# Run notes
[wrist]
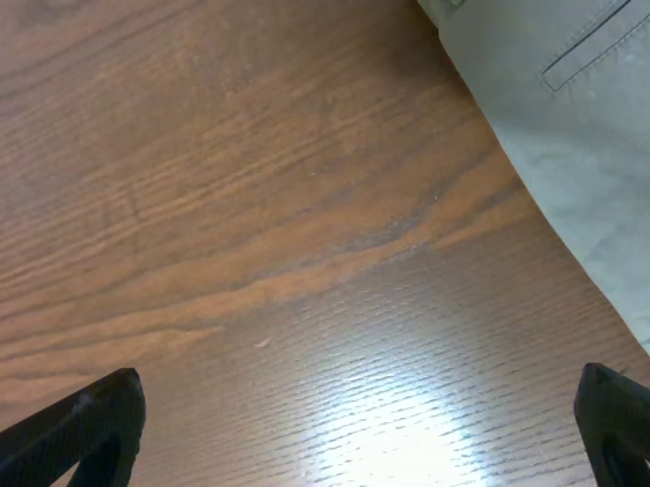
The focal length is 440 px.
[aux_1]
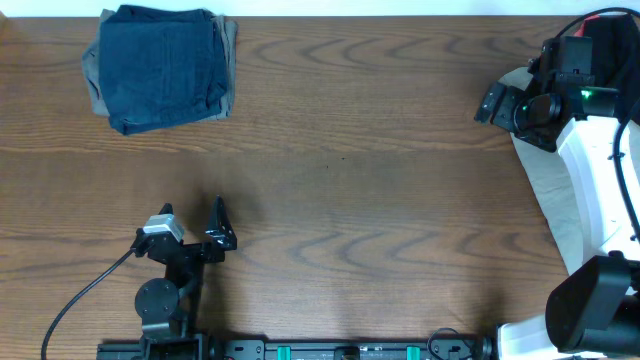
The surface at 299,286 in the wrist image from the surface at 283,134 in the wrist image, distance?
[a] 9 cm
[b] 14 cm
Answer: a
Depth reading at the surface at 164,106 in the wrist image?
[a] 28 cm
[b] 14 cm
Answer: a
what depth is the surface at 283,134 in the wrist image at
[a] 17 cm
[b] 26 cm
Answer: b
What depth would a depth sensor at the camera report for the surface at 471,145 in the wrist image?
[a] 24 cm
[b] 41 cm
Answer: a
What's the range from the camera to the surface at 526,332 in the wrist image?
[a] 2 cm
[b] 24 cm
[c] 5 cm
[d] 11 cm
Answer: b
